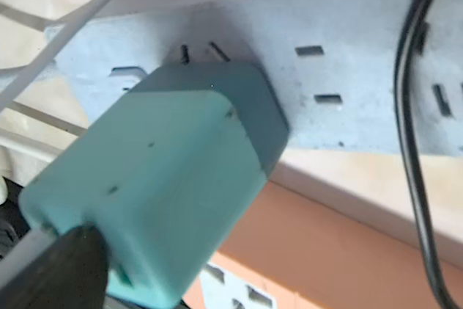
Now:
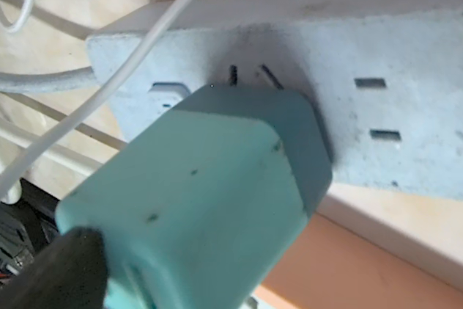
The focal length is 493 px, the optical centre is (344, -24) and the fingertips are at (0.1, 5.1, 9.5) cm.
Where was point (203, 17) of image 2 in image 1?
[153, 1]
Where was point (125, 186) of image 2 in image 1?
[87, 165]
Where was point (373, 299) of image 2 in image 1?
[333, 263]
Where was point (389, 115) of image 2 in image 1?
[329, 80]
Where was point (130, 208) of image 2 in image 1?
[93, 184]
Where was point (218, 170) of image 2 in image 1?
[174, 140]
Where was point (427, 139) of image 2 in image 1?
[365, 100]
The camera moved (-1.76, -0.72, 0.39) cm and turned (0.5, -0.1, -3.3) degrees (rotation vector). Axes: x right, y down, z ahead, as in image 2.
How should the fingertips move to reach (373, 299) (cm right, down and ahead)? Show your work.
Same point in image 1: (333, 263)
Lens distortion: small
Without the rotation = (333, 263) rotated by (-0.5, 0.1, 3.3) degrees = (317, 268)
Disparity in x = 317 - 373 = -56 px
Pixels from centre = 317 - 344 = -27 px
Depth = (focal length × move right - pixels from centre × move ahead) / disparity = (493 × (-1.76) - (-27) × 0.39) / (-56) = (-867.68 - (-10.53)) / (-56) = -857.15 / (-56) = 15.3 cm
Right of the camera ≈ 0.9 cm
Down from the camera ≈ 9.3 cm
Offset = (right, down, depth) - fingertips = (0.9, 9.3, 15.3) - (0.1, 5.1, 9.5) = (0.8, 4.2, 5.8) cm
If I closed now, would that point be between the fingertips? no
